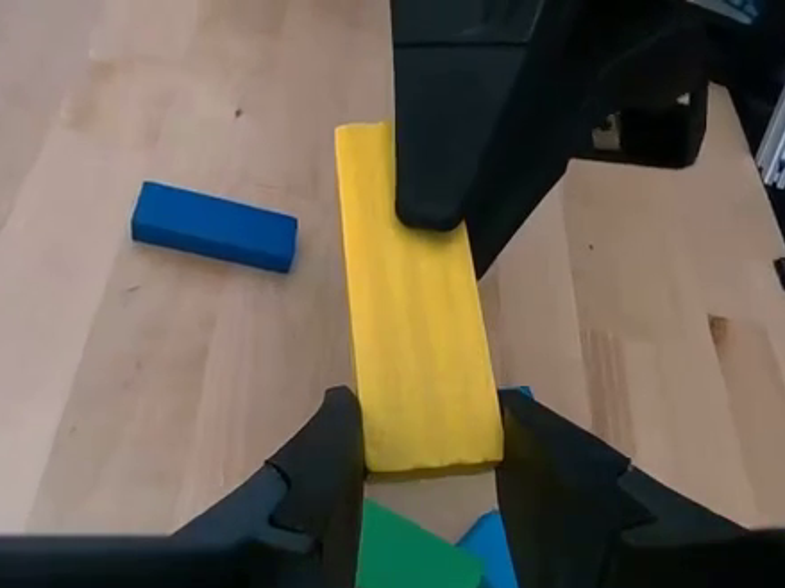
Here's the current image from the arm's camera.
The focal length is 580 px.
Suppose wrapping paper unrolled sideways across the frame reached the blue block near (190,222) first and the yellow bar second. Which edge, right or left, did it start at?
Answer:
Left.
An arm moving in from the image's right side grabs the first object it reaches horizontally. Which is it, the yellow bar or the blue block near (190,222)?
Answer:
The yellow bar.
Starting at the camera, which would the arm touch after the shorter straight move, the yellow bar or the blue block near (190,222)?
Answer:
The yellow bar.
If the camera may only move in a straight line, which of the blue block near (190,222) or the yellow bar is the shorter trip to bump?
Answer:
The yellow bar.
